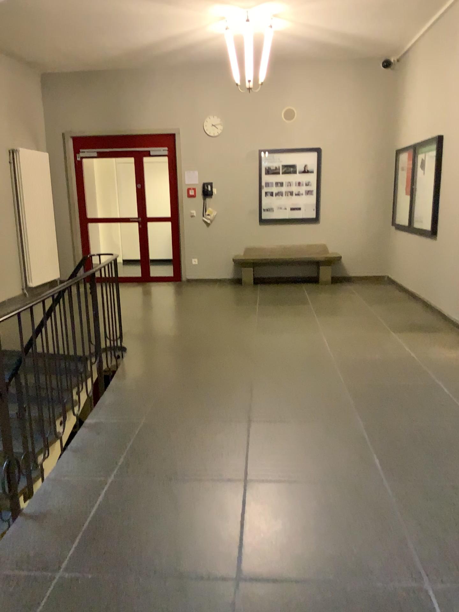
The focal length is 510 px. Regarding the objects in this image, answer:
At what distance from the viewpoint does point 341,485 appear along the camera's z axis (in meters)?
2.51

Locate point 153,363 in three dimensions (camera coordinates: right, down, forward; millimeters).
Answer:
(-652, 554, 4375)

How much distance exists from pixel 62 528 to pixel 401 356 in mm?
3204

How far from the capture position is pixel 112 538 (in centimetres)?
215

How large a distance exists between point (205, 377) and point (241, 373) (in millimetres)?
304

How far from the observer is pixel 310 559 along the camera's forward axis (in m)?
2.00

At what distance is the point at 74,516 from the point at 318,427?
1515mm

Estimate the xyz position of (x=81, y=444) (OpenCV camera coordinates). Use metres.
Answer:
(-0.87, 0.86, 2.99)

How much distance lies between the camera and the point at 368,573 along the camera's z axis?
1911mm

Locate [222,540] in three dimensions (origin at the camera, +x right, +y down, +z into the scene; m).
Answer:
(-0.03, 1.01, 2.12)

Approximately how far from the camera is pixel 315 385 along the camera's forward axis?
3836mm

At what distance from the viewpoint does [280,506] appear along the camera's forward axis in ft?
7.68

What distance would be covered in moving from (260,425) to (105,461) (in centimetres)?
97

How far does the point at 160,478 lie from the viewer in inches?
103

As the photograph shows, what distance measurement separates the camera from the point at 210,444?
2.94m

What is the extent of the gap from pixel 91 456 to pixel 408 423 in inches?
75.8

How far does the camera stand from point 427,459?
2730 millimetres
